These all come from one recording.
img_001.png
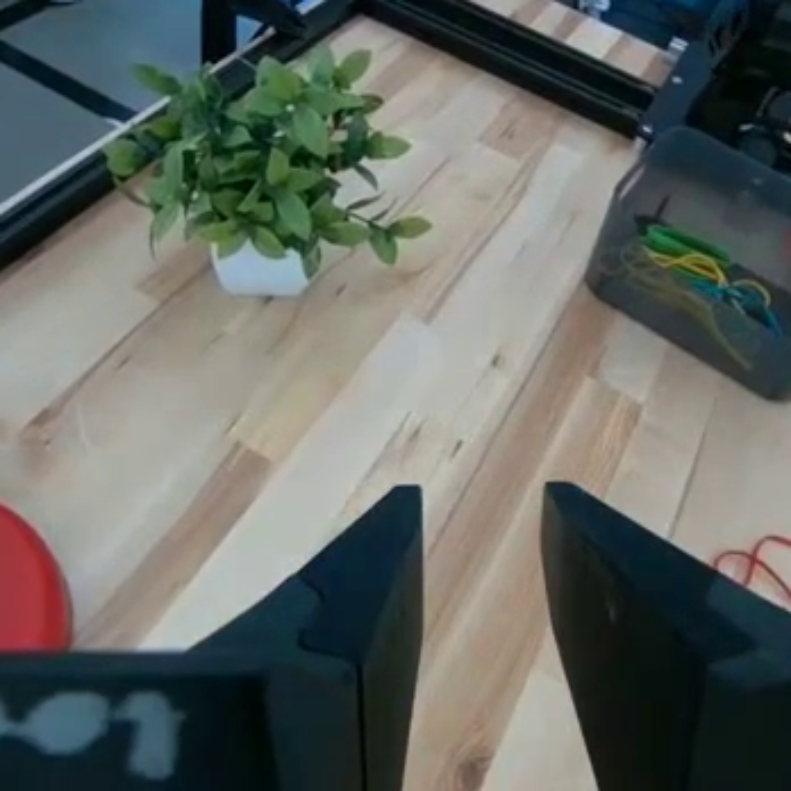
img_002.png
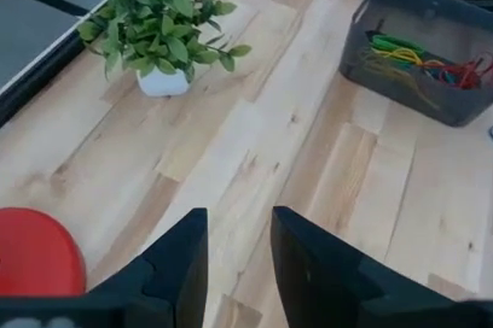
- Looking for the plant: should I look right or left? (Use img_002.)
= left
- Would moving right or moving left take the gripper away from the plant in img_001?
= right
